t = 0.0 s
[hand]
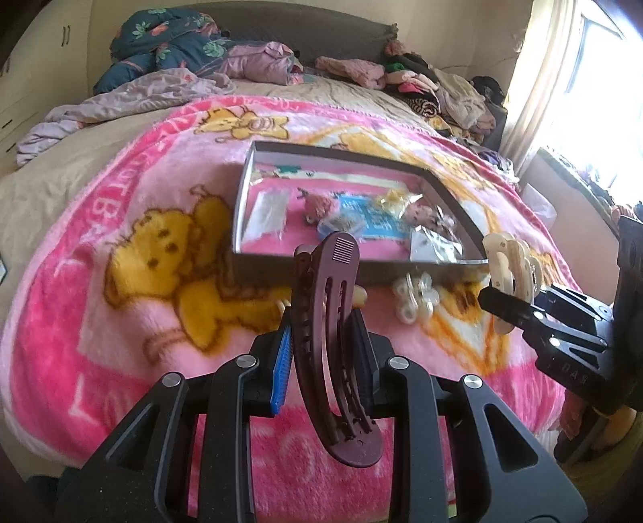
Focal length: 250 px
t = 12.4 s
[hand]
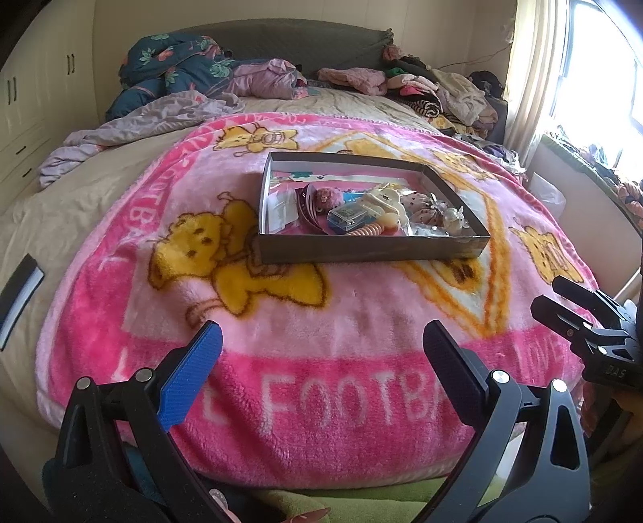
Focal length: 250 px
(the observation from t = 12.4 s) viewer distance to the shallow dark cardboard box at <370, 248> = 25.7 cm
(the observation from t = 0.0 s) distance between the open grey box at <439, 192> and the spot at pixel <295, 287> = 35.4 cm
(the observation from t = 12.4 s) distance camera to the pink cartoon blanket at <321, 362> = 19.8 cm
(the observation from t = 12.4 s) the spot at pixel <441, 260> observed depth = 29.4 cm
